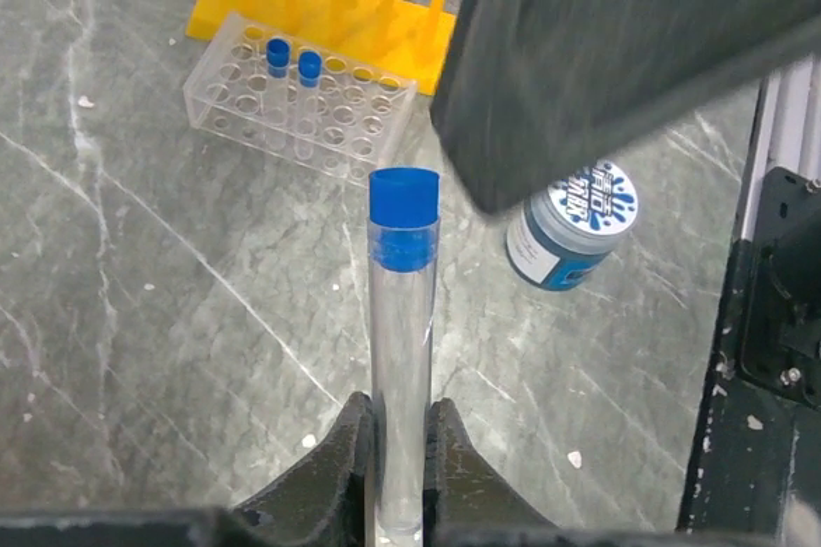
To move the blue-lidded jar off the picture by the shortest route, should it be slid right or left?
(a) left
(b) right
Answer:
(b)
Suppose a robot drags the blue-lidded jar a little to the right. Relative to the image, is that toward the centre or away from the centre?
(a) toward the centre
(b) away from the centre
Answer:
(b)
